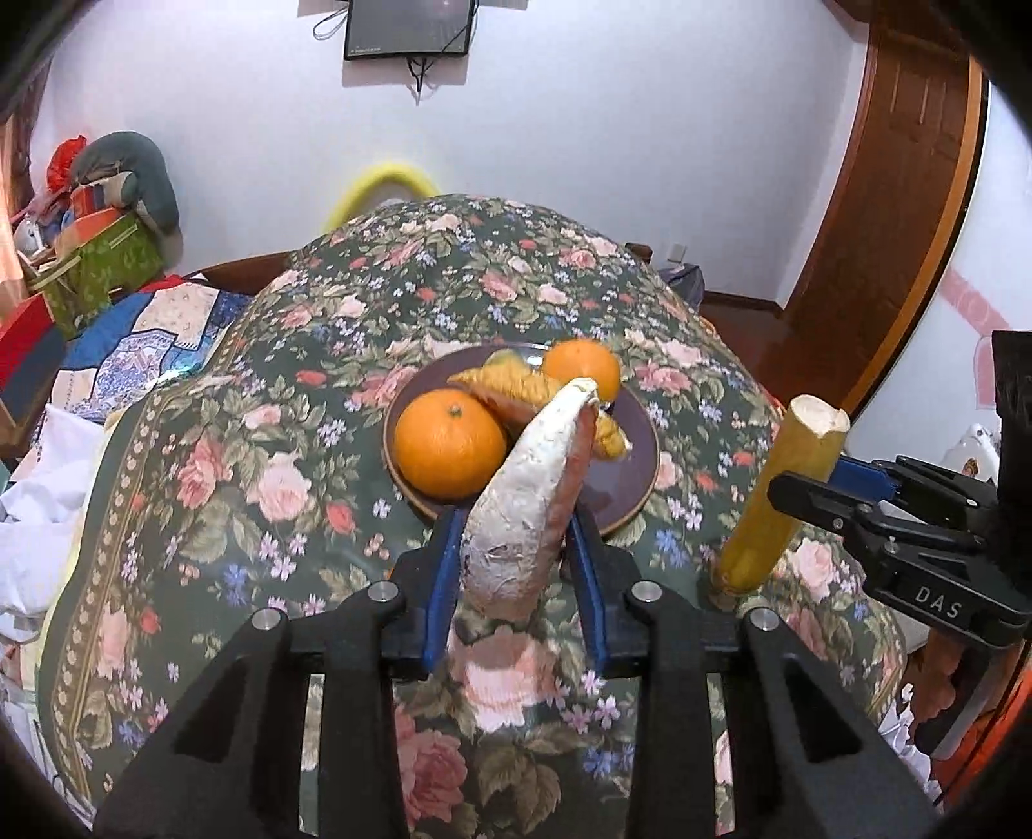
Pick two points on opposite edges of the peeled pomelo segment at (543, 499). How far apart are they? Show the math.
Real size ≈ 2.4 cm
Edge pixels: (490, 481), (573, 510)
Size in the image = √((573 − 490)² + (510 − 481)²) = 88 px
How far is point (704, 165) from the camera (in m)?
1.32
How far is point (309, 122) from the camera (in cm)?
92.1
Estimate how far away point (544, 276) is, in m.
0.51
